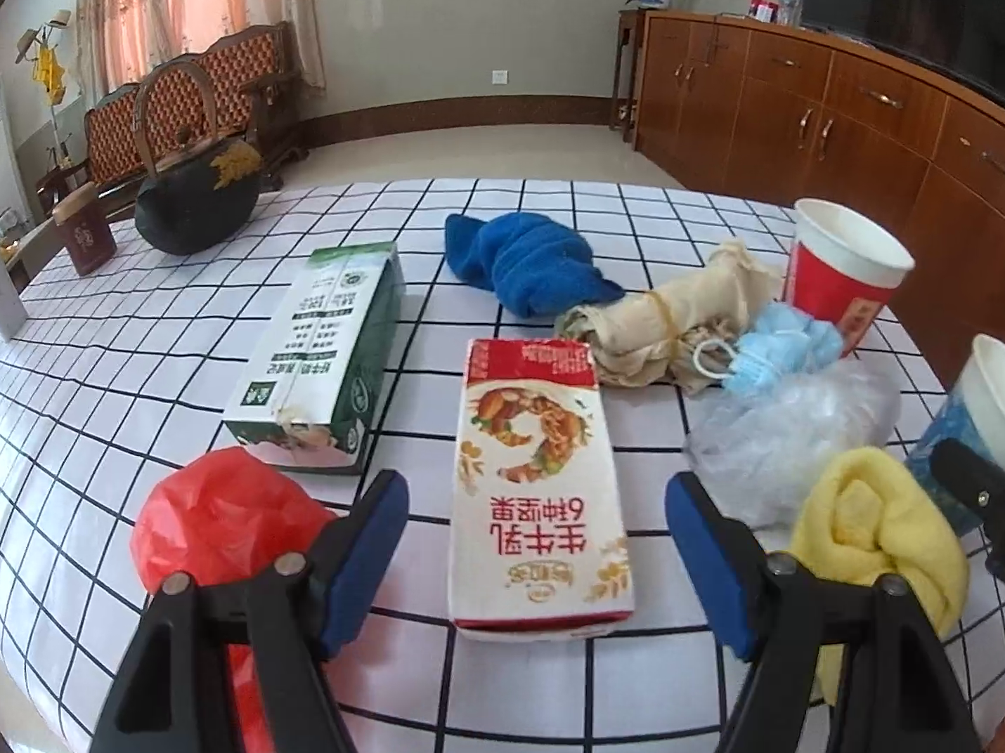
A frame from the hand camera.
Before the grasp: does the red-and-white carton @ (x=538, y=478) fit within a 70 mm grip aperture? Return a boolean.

true

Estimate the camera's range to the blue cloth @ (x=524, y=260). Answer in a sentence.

The range from the camera to the blue cloth @ (x=524, y=260) is 206 mm.

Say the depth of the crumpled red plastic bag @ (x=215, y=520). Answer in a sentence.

From the lens, the crumpled red plastic bag @ (x=215, y=520) is about 93 mm away.

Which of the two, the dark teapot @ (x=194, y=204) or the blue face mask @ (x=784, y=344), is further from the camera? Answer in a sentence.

Seen from the camera, of the dark teapot @ (x=194, y=204) and the blue face mask @ (x=784, y=344) the further one is the dark teapot.

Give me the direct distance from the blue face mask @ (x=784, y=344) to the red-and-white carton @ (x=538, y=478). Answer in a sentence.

The blue face mask @ (x=784, y=344) and the red-and-white carton @ (x=538, y=478) are 124 mm apart.

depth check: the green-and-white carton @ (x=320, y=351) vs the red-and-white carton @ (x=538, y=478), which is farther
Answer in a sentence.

For the green-and-white carton @ (x=320, y=351) versus the red-and-white carton @ (x=538, y=478), the deeper object is the green-and-white carton.

